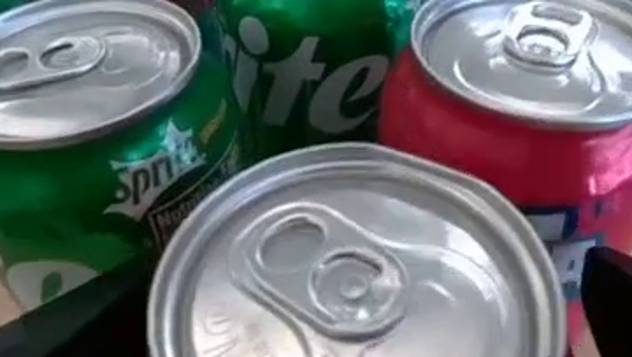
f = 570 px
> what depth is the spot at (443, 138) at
Looking through the camera, the spot at (443, 138) is about 10.5 cm away.
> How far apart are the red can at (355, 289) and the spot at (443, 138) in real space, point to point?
The actual distance between the red can at (355, 289) and the spot at (443, 138) is close to 4.2 cm.
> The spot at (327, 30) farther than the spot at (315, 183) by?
Seen from the camera, the spot at (327, 30) lies further off than the spot at (315, 183) by about 5.7 cm.
